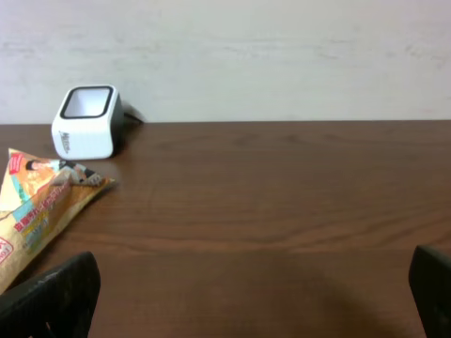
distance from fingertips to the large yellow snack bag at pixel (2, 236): 27.8 cm
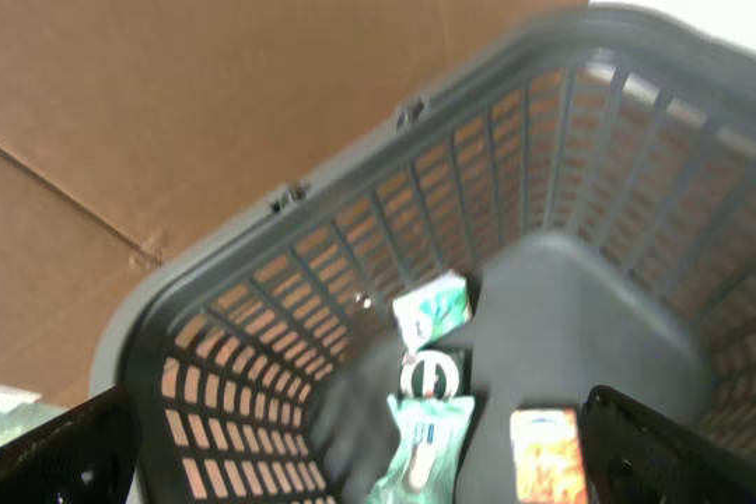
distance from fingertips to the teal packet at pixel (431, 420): 32.7 cm
